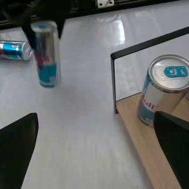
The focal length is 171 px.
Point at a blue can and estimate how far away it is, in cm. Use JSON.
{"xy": [164, 90], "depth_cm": 19.2}
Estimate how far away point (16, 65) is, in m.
0.50
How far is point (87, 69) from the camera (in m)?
0.44
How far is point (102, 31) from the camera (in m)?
0.50
